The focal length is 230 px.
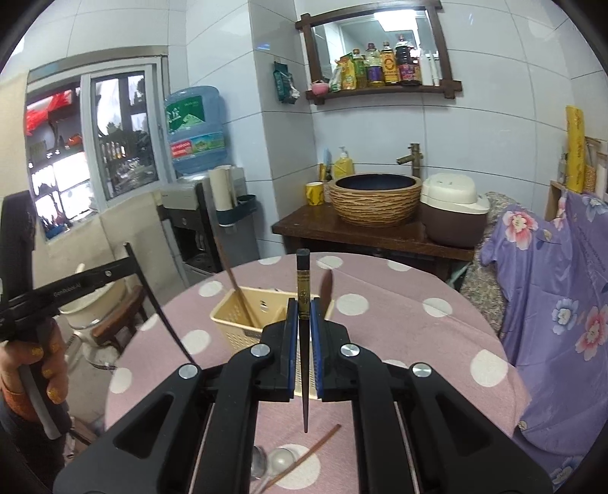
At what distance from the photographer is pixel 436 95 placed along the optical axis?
772 mm

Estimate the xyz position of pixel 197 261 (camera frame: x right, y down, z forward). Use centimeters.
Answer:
(-54.0, 8.0, 110.7)

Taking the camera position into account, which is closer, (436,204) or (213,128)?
(436,204)

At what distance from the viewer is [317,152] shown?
123.3cm

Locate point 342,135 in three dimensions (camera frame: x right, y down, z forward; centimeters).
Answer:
(20.8, -57.8, 111.5)

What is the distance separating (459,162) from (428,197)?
0.497 m

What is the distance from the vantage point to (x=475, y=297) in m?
0.609

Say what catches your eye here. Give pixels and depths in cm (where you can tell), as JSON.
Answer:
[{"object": "gold band", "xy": [303, 289]}, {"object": "caddy", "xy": [232, 323]}, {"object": "brown chopstick", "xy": [236, 289], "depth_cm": 30.9}]

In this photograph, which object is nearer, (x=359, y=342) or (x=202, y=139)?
(x=359, y=342)

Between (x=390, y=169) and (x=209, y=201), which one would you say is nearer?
(x=209, y=201)

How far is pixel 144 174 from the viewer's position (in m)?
0.962

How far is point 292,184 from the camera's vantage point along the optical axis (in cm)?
109.6

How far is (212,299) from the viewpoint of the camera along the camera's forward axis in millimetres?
557

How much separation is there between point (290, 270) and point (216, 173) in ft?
1.564

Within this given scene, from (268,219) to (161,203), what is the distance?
55.3 cm

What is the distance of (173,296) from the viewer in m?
1.126

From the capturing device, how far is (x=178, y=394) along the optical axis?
4.9 centimetres

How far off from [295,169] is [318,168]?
220 millimetres
